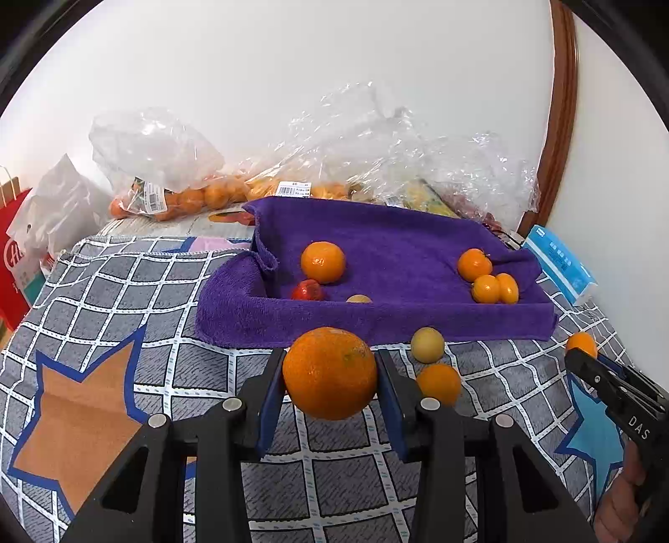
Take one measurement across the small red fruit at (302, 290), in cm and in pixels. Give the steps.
Actual span ≈ 2.3 cm
Edge pixels: (292, 290), (322, 290)
Apparent span = 322 - 292 = 30 px
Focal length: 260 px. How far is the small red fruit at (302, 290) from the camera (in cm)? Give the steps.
Distance from the camera = focal length × actual span / apparent span = 260 × 2.3 / 30 = 19.9 cm
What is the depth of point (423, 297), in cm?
24.2
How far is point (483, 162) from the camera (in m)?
0.310
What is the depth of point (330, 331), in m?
0.107
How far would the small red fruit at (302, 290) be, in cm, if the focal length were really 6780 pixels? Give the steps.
Distance from the camera = focal length × actual span / apparent span = 6780 × 2.3 / 30 = 519.8 cm
